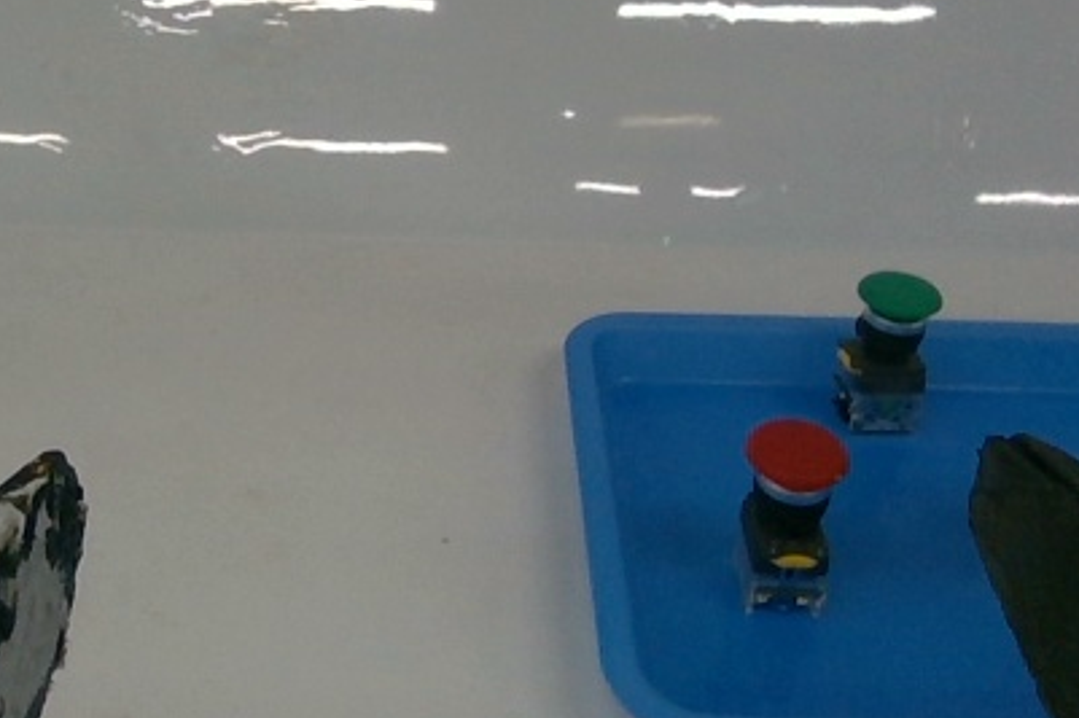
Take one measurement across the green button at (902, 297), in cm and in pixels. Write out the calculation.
Physical span ~ 3.7 cm
Endpoints: (859, 283), (938, 310)
Span in pixels = sqrt((938 - 859)**2 + (310 - 283)**2) = 83 px
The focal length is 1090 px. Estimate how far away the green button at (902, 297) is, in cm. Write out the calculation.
Distance = focal length * physical span / span in pixels = 1090 * 3.7 / 83 = 48.6 cm
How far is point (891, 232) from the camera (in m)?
0.714
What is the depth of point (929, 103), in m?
0.704
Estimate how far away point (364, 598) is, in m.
0.447
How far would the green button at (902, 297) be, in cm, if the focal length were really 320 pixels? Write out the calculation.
Distance = focal length * physical span / span in pixels = 320 * 3.7 / 83 = 14.3 cm
